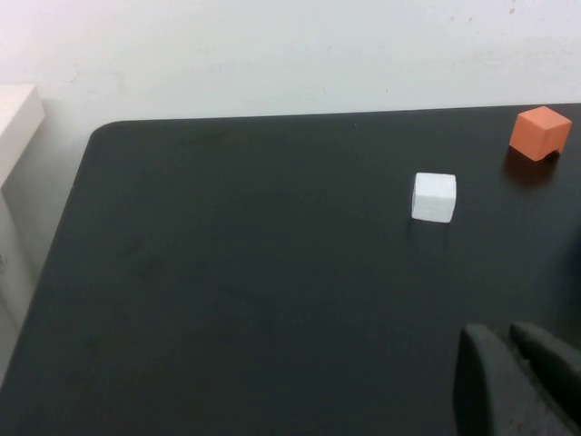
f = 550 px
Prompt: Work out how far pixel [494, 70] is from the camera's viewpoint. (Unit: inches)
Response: It's 25.3 in away.

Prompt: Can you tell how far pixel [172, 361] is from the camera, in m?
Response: About 0.375 m.

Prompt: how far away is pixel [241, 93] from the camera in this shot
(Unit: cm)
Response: Around 63.2 cm.

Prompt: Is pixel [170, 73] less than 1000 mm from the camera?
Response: Yes.

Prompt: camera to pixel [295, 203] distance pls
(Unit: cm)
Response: Close to 51.6 cm.

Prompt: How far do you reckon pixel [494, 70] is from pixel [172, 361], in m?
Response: I'd say 0.493 m.

